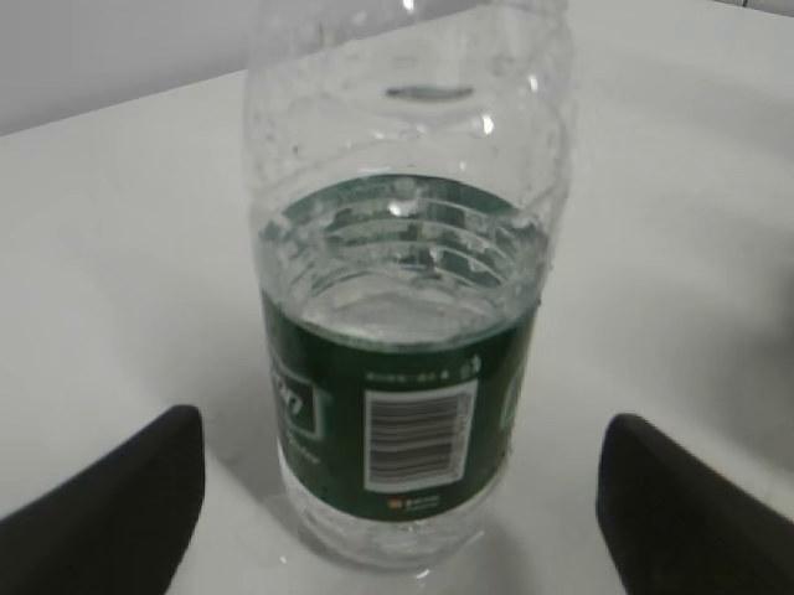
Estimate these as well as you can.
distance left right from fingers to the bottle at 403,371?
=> 0.1 cm to the left.
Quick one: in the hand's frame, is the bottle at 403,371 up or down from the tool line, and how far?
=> 2.0 cm up.
